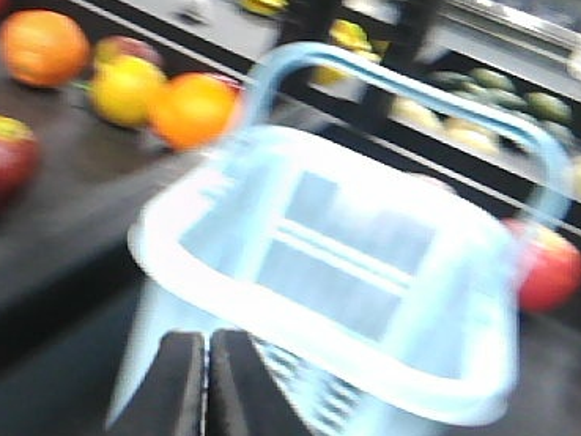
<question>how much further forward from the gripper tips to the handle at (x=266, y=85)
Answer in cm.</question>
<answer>39.5</answer>
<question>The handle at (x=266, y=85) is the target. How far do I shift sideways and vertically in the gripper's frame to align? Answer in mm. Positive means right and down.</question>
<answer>(+43, +45)</answer>
